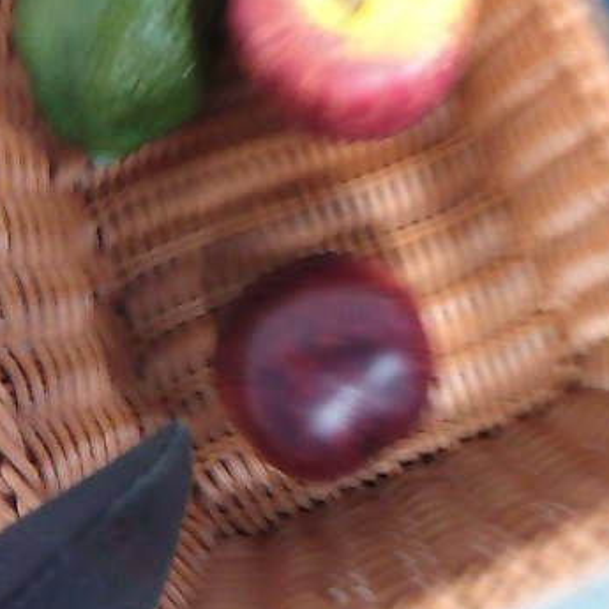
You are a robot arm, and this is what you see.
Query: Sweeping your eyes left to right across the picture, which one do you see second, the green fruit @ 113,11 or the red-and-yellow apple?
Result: the red-and-yellow apple
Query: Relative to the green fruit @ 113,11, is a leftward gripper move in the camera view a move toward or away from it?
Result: toward
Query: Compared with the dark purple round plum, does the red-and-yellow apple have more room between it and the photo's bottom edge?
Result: yes
